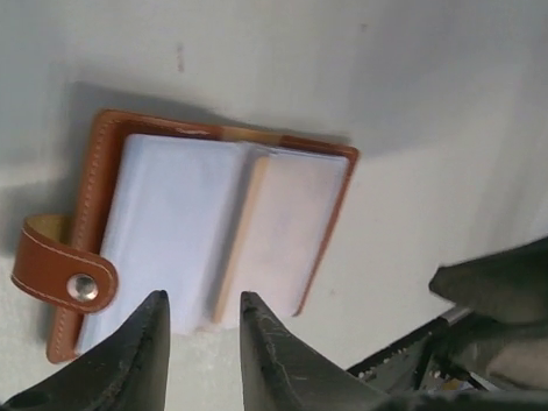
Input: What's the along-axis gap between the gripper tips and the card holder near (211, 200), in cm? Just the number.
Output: 6.8
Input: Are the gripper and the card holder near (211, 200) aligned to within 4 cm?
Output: Yes
